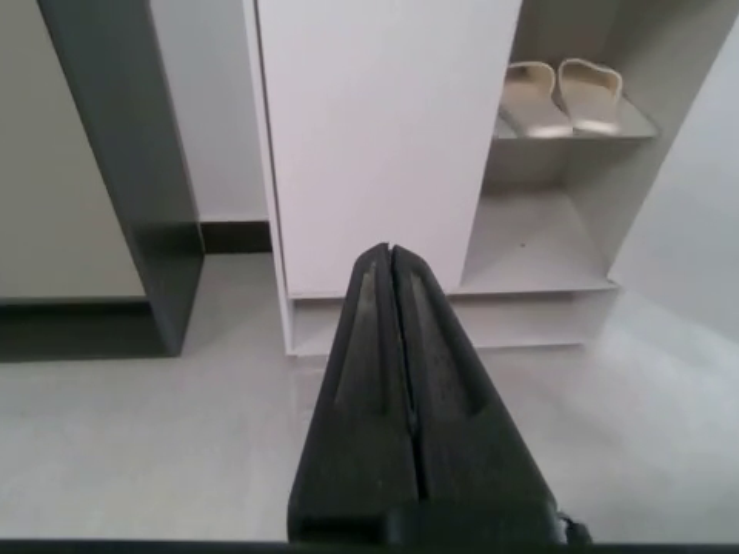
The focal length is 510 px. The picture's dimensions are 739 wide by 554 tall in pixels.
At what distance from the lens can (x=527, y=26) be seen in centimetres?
71.2

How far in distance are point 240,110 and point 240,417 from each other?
1.483ft

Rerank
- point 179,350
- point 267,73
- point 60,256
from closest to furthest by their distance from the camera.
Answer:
1. point 267,73
2. point 60,256
3. point 179,350

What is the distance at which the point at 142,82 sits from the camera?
62.8cm

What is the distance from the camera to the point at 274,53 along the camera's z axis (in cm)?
45.9

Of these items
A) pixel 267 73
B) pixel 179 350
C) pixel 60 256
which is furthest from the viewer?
pixel 179 350

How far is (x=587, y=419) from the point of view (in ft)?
2.323

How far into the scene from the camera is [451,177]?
566 millimetres

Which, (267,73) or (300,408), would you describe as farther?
(300,408)

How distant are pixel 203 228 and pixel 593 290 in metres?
0.633

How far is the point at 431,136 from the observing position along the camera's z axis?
531 mm

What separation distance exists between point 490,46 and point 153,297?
0.496m

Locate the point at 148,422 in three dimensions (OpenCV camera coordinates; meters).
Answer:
(-0.297, 0.195, 0.658)

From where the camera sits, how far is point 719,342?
0.812m

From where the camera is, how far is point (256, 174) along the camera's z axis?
0.830 metres

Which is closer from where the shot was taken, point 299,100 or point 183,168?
point 299,100

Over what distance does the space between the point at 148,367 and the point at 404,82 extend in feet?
1.732

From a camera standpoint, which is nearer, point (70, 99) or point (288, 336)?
point (70, 99)

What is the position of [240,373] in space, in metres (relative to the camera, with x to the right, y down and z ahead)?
(-0.188, 0.140, 0.721)

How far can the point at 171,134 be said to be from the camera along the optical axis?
0.737 metres

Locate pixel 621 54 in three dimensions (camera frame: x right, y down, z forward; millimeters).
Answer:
(336, -298, 690)

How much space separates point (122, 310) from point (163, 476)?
264mm

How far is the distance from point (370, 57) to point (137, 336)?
0.508 meters
